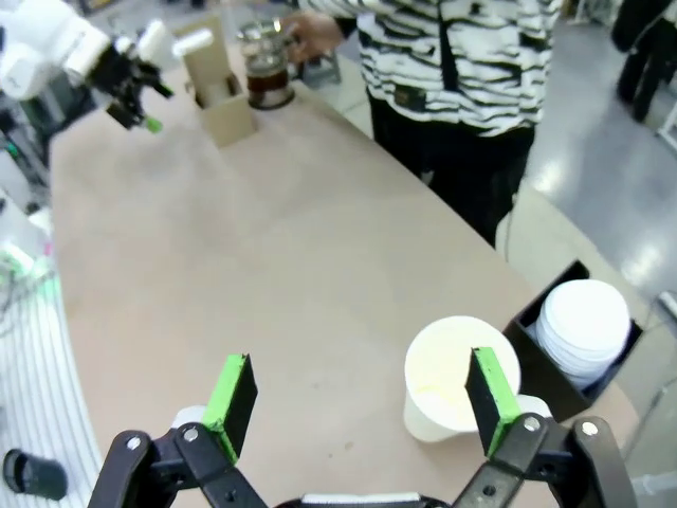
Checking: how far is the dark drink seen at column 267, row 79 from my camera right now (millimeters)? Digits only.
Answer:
682
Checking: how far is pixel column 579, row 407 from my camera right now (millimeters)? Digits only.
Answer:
271
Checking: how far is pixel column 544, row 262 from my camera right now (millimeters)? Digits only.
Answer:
1560
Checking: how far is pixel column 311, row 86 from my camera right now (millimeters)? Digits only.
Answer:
2350
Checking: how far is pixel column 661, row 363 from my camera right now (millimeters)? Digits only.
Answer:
1235
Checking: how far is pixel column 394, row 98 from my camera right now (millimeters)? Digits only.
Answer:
563
